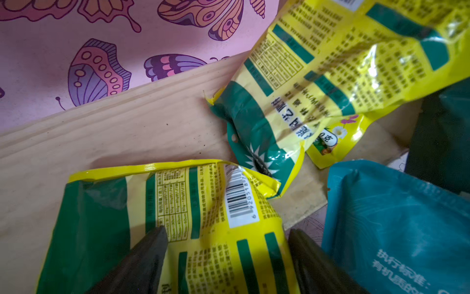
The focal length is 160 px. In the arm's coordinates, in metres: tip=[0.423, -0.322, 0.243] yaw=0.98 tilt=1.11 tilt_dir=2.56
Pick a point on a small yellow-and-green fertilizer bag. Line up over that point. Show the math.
Small yellow-and-green fertilizer bag: at (178, 216)
Where the gripper would land: (227, 237)
Offset right in the picture: about -0.029 m
Offset up in the picture: about 0.009 m
Picture right, in the arm's axes = (cos(yaw), sin(yaw)) = (cos(0.98), sin(0.98)) = (0.557, 0.830)
Picture up, in the arm's axes = (-sin(yaw), cos(yaw)) = (-0.830, 0.557)
Move = offset right * picture right + offset up * picture up = -0.029 * (0.557, 0.830) + 0.009 * (-0.830, 0.557) = (-0.024, -0.019) m
Goal = tip + move = (0.423, -0.322) + (-0.024, -0.019) = (0.399, -0.341) m
Length of the move = sqrt((-0.024)^2 + (-0.019)^2) = 0.031 m
Lined up before the move (within 0.02 m)? 0.031 >= 0.02, so no
